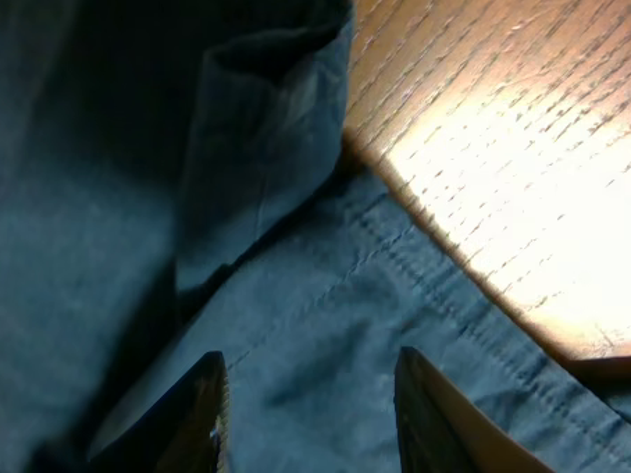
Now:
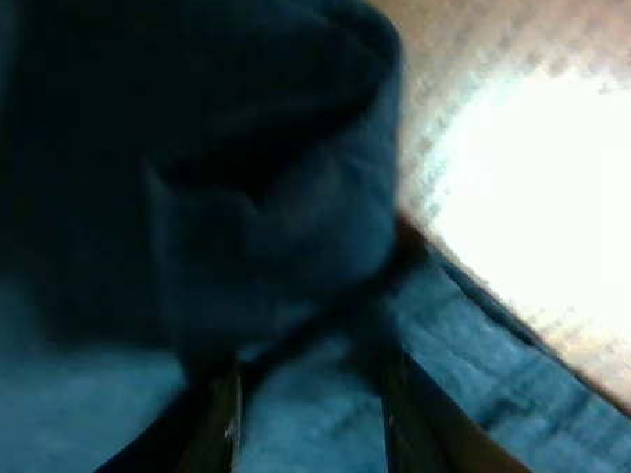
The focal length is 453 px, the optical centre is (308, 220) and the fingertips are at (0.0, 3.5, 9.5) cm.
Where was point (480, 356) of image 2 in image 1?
[407, 257]
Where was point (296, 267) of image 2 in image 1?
[284, 156]
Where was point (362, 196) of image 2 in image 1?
[324, 112]
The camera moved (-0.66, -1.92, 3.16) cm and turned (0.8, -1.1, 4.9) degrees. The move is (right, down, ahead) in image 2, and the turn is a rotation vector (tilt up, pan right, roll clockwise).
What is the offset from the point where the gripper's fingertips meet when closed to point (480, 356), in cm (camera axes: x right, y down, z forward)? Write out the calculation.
In image 1: (407, 257)
Lens distortion: small
With the camera's turn undone = (407, 257) rotated by (-0.8, 1.1, -4.9) degrees = (419, 255)
Shift in y = 255 − 356 = -101 px
Pixels from centre = 255 − 220 = 35 px
Depth = (focal length × move down − pixels from centre × move ahead) / shift = (453 × (-1.92) − 35 × 3.16) / (-101) = (-869.76 − 110.6) / (-101) = -980.36 / (-101) = 9.7 cm
Right of the camera = (x − centre x) × depth / focal length = (480 − 308) × 9.7 / 453 = 3.7 cm
Down from the camera = (y − centre y) × depth / focal length = (356 − 220) × 9.7 / 453 = 2.9 cm
From the fingertips = (right, down, depth) − fingertips = (3.7, 2.9, 9.7) − (0.0, 3.5, 9.5) = (3.7, -0.6, 0.2) cm
Would the fingertips close on that exact spot? maybe
